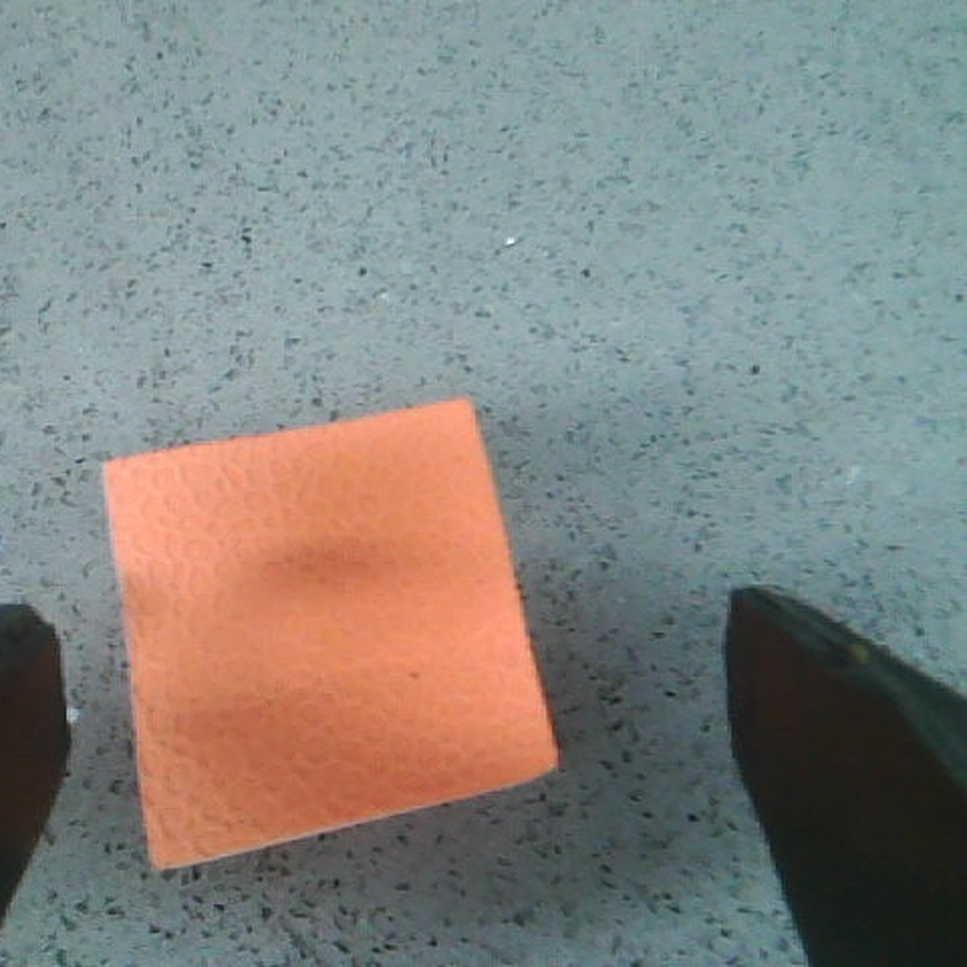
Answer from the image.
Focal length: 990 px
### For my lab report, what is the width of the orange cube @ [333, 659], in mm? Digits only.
57

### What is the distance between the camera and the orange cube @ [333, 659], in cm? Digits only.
14.1

